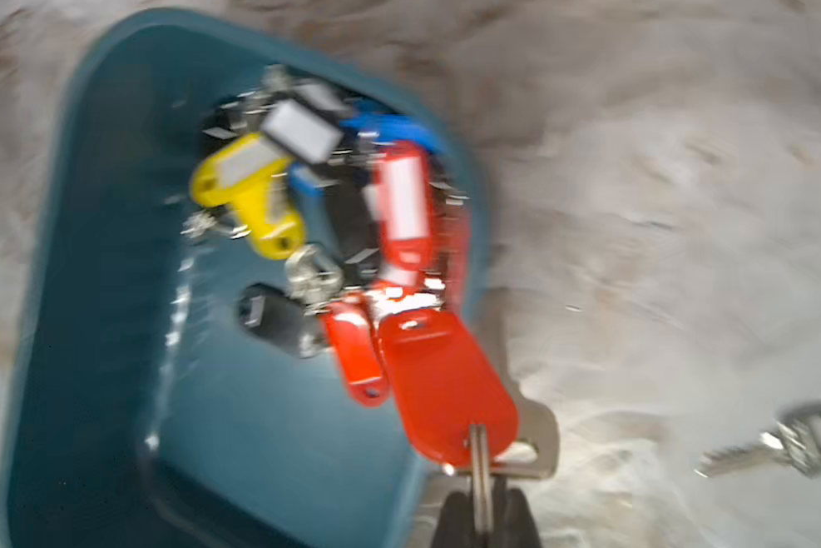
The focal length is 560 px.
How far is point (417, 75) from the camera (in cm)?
23.7
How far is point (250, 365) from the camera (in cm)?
26.8
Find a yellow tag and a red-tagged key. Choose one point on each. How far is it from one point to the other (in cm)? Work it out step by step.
Yellow tag: pixel (235, 177), depth ≈ 23.6 cm
Red-tagged key: pixel (346, 320), depth ≈ 24.1 cm
Offset in the image plane ≈ 7.3 cm
Depth offset = 24.1 - 23.6 = 0.5 cm
Total distance = sqrt(offset in the image plane^2 + depth offset^2) = sqrt(7.3^2 + 0.5^2) = 7.3 cm
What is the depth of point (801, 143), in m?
0.204
